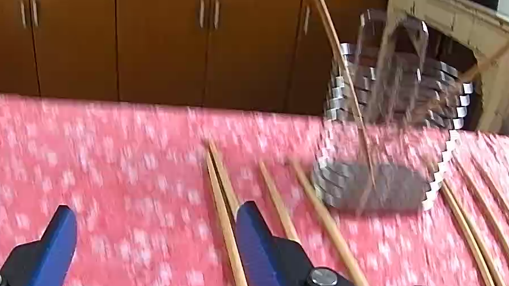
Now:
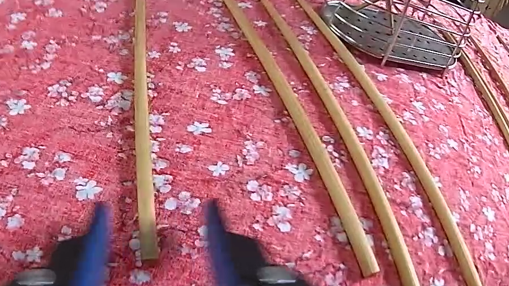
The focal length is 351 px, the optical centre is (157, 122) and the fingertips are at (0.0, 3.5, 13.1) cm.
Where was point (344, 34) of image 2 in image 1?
[327, 193]
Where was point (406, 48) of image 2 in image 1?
[379, 197]
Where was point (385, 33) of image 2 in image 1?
[361, 186]
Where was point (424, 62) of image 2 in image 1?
[396, 207]
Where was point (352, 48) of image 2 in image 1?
[330, 207]
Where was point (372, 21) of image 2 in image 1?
[351, 176]
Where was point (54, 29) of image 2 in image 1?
[95, 192]
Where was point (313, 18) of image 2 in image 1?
[303, 181]
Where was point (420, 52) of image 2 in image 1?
[393, 198]
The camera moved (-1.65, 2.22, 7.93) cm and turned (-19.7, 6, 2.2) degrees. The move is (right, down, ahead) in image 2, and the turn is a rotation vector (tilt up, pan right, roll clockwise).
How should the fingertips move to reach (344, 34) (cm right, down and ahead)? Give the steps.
Match in image 1: (327, 193)
Lens distortion: too large to triangulate
Depth ≈ 22.7 cm
Right of the camera ≈ 13.8 cm
Down from the camera ≈ -6.5 cm
From the fingertips = (right, down, depth) - fingertips = (13.8, -6.5, 22.7) - (0.0, 3.5, 13.1) = (13.8, -10.0, 9.6) cm
If I closed now, would that point be between the fingertips? no
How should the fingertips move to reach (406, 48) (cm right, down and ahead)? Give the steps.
Match in image 1: (379, 197)
Lens distortion: too large to triangulate
Depth ≈ 22.7 cm
Right of the camera ≈ 20.1 cm
Down from the camera ≈ -6.0 cm
From the fingertips = (right, down, depth) - fingertips = (20.1, -6.0, 22.7) - (0.0, 3.5, 13.1) = (20.1, -9.5, 9.6) cm
If I closed now, would that point be between the fingertips? no
